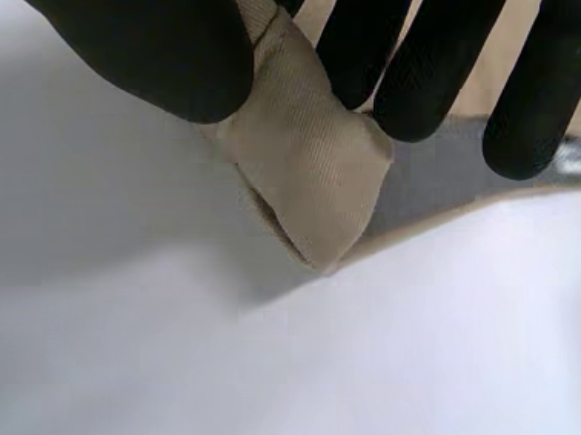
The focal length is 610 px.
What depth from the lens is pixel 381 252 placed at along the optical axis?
0.222 metres

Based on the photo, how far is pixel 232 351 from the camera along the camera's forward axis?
177mm

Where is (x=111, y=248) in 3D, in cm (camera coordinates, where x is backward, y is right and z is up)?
(-16.2, -4.6, -0.8)

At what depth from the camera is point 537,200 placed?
1.000 ft

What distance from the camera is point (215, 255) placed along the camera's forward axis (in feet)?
0.587

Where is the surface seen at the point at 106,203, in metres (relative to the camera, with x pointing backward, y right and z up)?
(-0.164, -0.048, 0.004)

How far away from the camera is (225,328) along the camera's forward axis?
17.6 cm

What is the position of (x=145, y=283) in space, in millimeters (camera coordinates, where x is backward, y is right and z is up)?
(-165, -38, -17)

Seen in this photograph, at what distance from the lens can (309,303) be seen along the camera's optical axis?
0.196m

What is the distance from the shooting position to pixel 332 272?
0.204 meters

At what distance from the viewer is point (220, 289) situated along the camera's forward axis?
17.8 centimetres

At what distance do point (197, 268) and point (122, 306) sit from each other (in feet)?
0.078

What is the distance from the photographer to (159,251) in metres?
0.169
